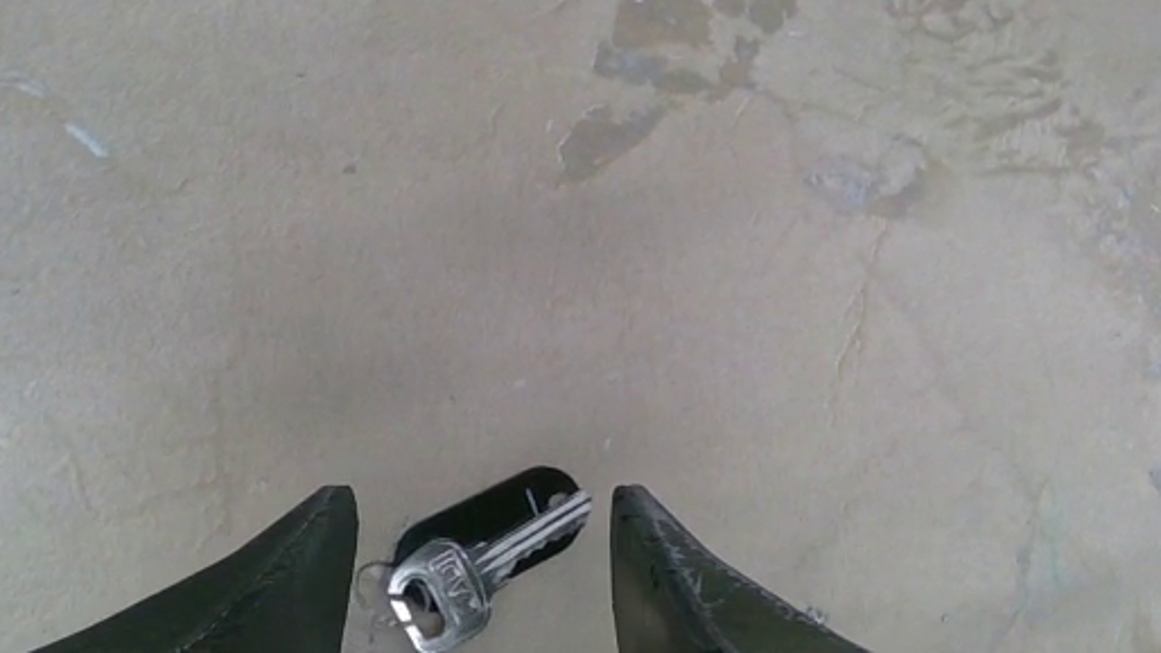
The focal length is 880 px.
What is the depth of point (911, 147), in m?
0.261
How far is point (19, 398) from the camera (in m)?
0.172
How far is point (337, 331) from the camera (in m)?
0.196
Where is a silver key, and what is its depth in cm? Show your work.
Pixel: (457, 577)
Opposite edges: (399, 618), (590, 512)
Size in pixels = sqrt((590 - 399)^2 + (618 - 512)^2) = 218 px
Physical size: about 5.2 cm
Distance = focal length * physical size / size in pixels = 880 * 5.2 / 218 = 21.0 cm
